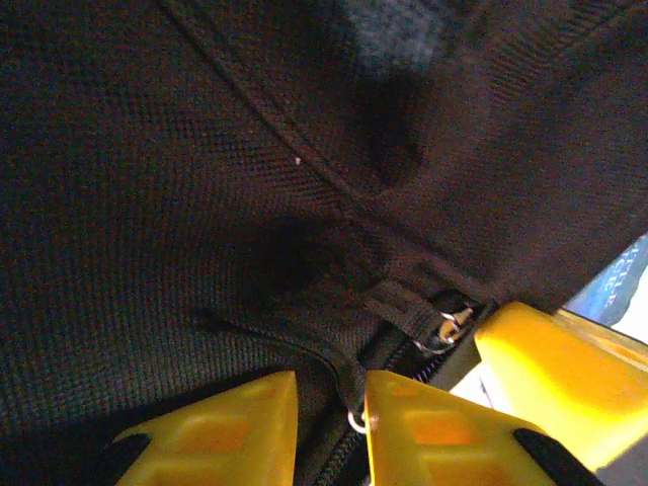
Of the two, the spot at (535, 138) and the spot at (285, 126), the farther is the spot at (535, 138).
The distance separating the spot at (535, 138) and the spot at (483, 303) is roughly 4 centimeters.
In this image, the depth of the spot at (194, 180) is roughly 6 centimeters.
The distance from the camera to the spot at (78, 36) is 5 centimeters.
The spot at (517, 324) lies at roughly 10 centimeters from the camera.
